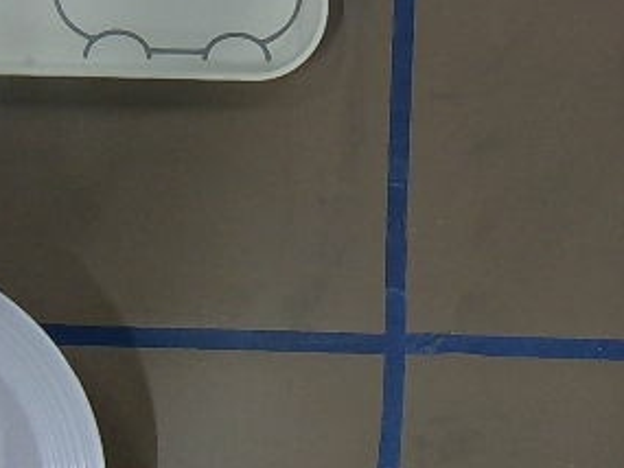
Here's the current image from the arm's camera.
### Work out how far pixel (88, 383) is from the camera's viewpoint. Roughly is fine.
19 in

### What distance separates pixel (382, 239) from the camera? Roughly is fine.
19 in

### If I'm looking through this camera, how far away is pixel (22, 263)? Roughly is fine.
19 in

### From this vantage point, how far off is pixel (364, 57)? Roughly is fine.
19 in

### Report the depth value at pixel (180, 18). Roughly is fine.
19 in

